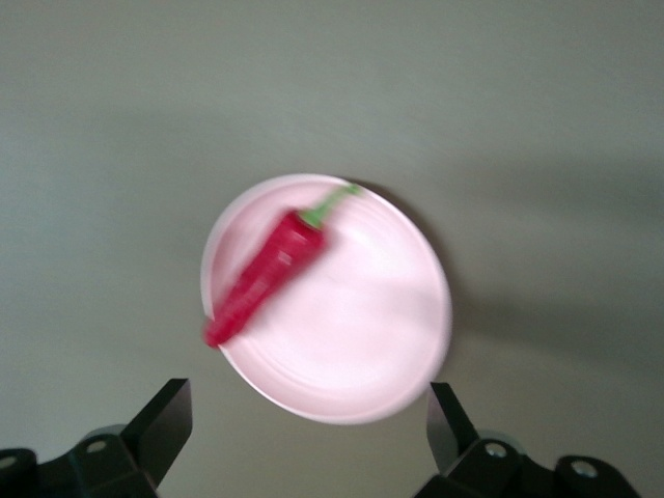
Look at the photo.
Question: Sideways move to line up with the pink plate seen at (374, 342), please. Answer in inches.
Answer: 1.6 in right.

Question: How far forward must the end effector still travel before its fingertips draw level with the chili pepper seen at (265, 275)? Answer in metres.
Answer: About 0.138 m.

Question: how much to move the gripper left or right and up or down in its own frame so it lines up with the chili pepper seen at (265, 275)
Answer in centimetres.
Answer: 4.2 cm left / 3.4 cm up.

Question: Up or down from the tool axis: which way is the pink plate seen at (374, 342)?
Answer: Down.

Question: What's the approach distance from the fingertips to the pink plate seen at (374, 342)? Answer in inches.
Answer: About 6.0 in.

